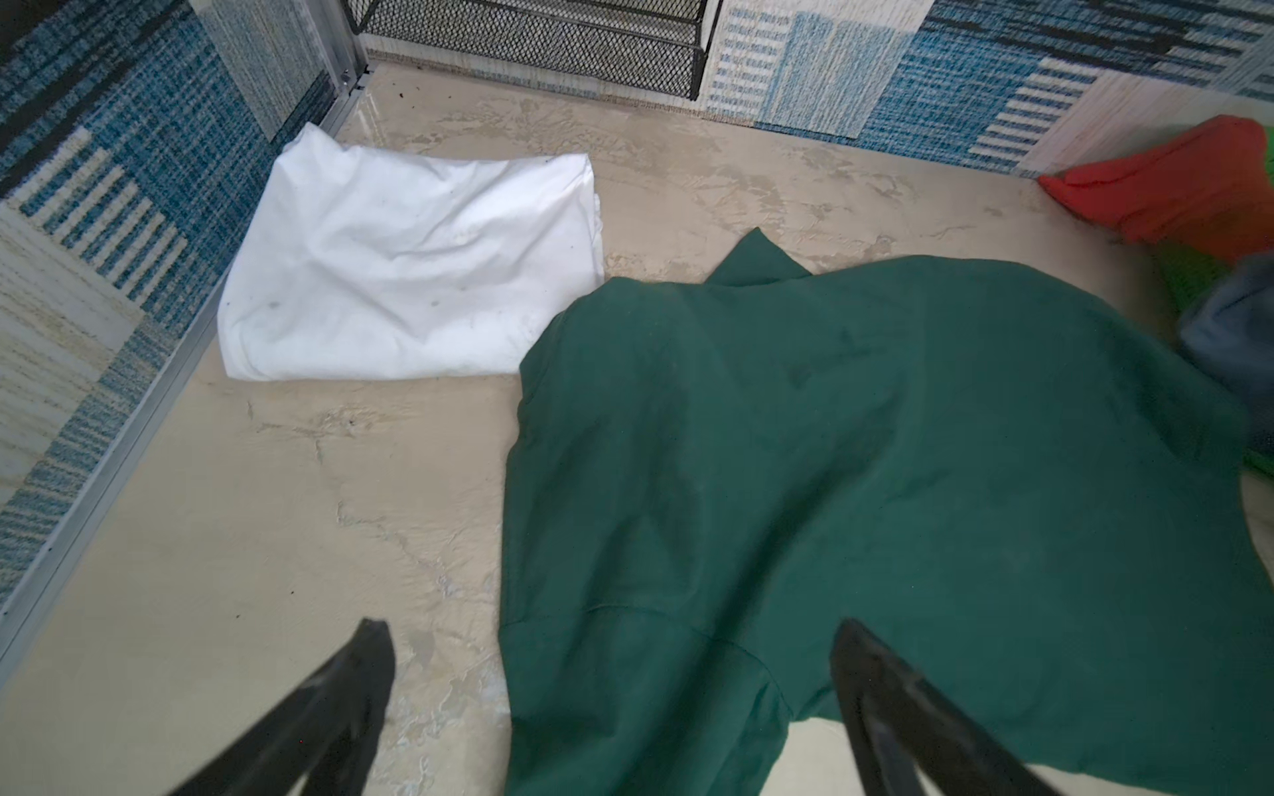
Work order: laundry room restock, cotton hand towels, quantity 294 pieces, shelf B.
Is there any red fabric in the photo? Yes, at the right side.
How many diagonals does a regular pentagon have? Five diagonals.
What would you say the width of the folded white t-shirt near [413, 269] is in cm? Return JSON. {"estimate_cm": 27.7}
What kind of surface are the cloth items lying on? They are lying on a beige surface with worn, stone-like markings.
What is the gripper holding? Nothing; it looks empty.
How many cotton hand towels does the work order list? The work order lists 294 pieces.
